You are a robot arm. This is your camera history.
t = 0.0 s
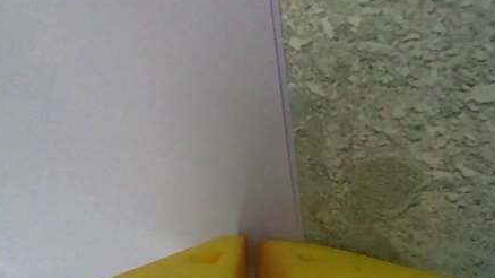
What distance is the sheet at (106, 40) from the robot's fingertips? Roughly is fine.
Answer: 55 millimeters
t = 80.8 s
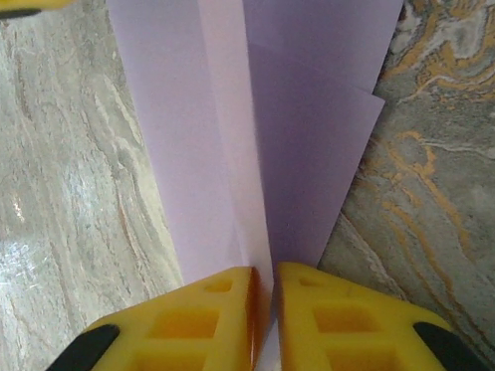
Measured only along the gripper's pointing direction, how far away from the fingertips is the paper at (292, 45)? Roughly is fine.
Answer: 17 millimeters
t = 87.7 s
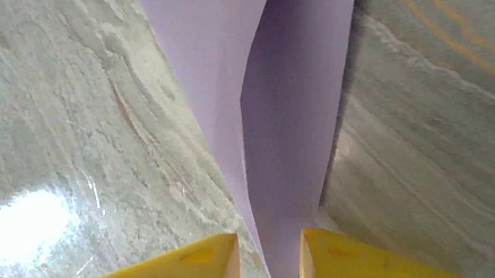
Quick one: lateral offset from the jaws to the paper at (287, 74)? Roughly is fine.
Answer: right 4 millimeters
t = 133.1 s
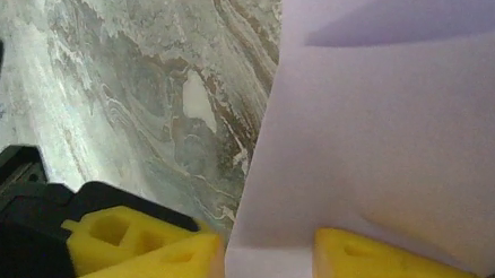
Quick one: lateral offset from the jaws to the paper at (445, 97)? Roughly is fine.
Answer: right 26 millimeters
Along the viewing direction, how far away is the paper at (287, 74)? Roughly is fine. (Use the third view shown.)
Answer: 100 millimeters
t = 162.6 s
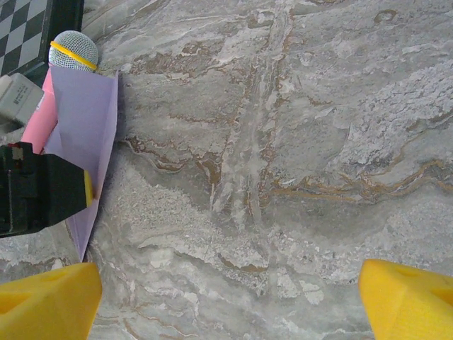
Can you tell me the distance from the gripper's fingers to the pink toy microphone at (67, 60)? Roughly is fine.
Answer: 329 millimeters
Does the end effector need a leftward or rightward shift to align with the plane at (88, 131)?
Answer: left
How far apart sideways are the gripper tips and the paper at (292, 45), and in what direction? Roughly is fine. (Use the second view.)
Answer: right 5 millimeters
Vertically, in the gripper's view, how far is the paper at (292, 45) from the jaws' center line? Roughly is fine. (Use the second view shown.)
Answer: up 53 millimeters
